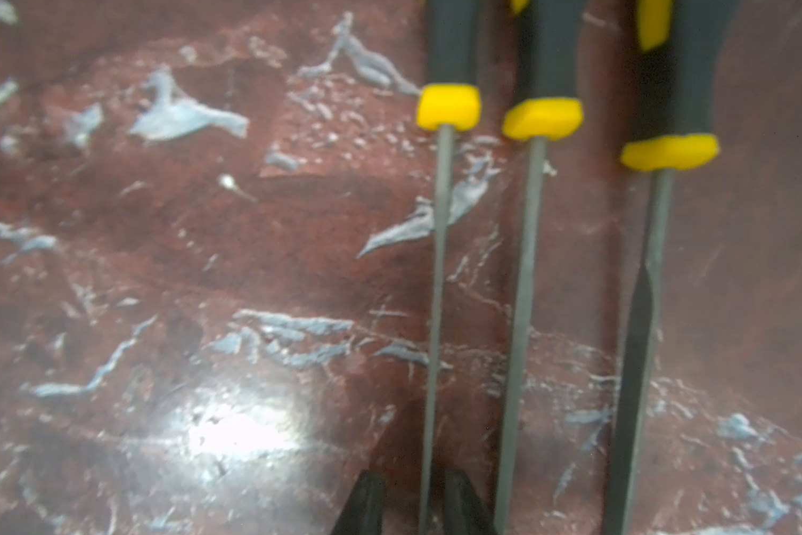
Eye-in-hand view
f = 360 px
The gripper needs to line up with the outer file at [438, 278]; what side-to-side move does that take? right by 0.006 m
how far do I still have to push forward to be even with the outer file at [438, 278] 0.016 m
Does the hand have to go higher or lower in its camera image to point at the outer file at [438, 278]? up
